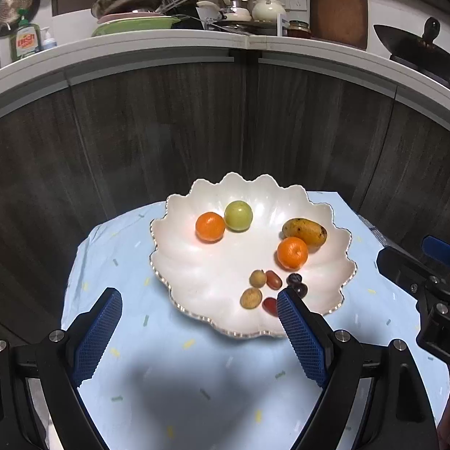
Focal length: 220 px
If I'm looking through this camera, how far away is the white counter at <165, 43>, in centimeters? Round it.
Around 30 cm.
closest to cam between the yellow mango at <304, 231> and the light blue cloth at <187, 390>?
Closer: the light blue cloth
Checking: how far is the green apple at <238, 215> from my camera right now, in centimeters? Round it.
I'd say 35 cm.
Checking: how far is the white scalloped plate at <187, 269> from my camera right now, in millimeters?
That's 310 mm.
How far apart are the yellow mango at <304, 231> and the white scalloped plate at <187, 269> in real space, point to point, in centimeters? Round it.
Around 18 cm, point to point.
